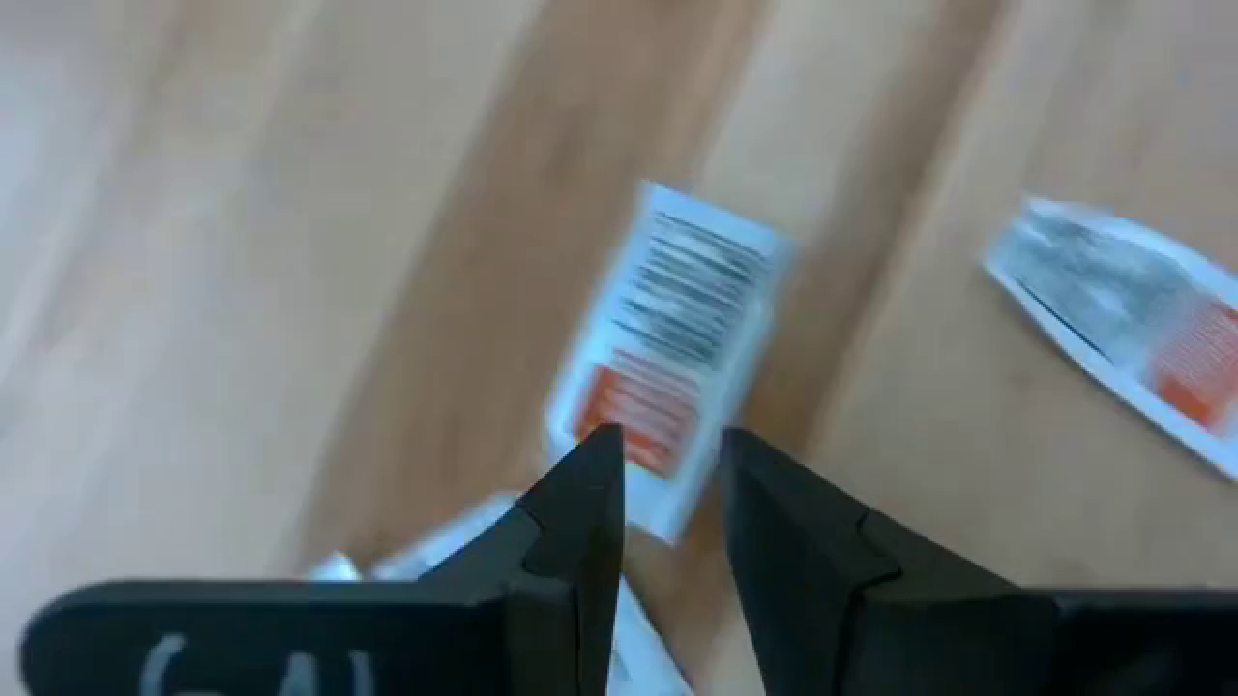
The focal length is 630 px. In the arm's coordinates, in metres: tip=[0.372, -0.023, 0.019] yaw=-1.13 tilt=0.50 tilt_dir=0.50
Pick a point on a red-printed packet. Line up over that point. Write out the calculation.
Red-printed packet: at (666, 352)
Where the gripper would land: (678, 461)
Gap right in the image ≈ -0.002 m
Gap up in the image ≈ 0.021 m
Image right, in the arm's axes = (cos(yaw), sin(yaw)) = (cos(-1.13), sin(-1.13)) = (0.427, -0.904)
Image up, in the arm's axes = (-sin(yaw), cos(yaw)) = (0.904, 0.427)
Move = gap right × image right + gap up × image up = -0.002 × (0.427, -0.904) + 0.021 × (0.904, 0.427) = (0.018, 0.011) m
Target = tip + move = (0.372, -0.023) + (0.018, 0.011) = (0.390, -0.012) m
Length of the move = √(0.018² + 0.011²) = 0.021 m
Already lined up (within 0.02 m)? 0.021 ≥ 0.02, so no
